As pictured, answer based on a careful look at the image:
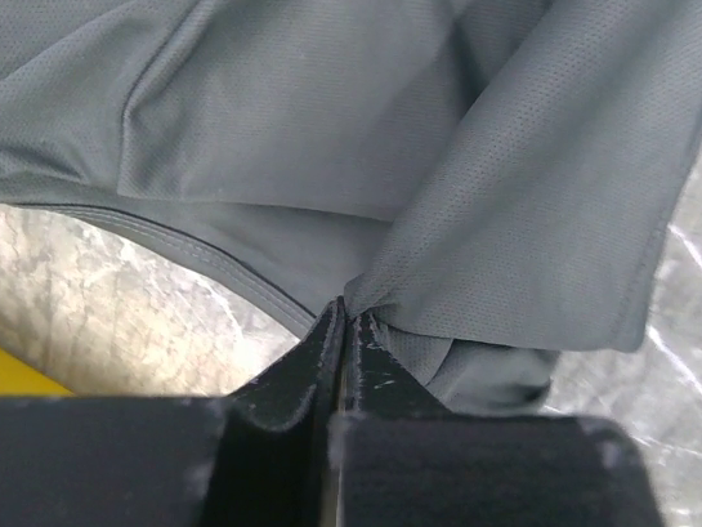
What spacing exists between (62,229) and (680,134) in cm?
22.0

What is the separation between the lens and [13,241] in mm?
200

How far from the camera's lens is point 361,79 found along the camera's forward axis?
163 millimetres

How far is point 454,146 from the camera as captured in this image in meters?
0.139

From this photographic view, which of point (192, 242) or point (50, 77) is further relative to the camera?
point (192, 242)

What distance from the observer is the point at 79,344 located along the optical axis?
0.216 m

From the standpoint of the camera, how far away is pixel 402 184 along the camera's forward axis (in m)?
0.176

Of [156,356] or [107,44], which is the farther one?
[156,356]

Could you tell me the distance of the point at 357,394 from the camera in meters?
0.081

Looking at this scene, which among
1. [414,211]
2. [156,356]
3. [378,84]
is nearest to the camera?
[414,211]

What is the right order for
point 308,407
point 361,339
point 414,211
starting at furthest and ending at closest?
point 414,211 > point 361,339 > point 308,407

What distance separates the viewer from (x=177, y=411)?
34 mm

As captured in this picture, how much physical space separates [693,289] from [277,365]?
174 millimetres

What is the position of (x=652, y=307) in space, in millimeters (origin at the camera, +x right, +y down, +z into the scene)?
(119, 17, 193)

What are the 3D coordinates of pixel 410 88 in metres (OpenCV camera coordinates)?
(0.020, -0.058, 0.165)

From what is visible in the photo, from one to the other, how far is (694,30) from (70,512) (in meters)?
0.175

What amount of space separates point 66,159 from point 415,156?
11.7cm

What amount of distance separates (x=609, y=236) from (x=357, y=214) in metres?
0.087

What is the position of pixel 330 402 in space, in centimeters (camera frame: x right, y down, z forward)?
(-0.3, 2.1, 7.8)

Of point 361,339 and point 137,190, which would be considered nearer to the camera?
point 361,339

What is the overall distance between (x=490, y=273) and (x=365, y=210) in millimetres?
50

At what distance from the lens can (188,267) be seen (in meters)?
0.194

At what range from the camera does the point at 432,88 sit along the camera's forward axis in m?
0.164
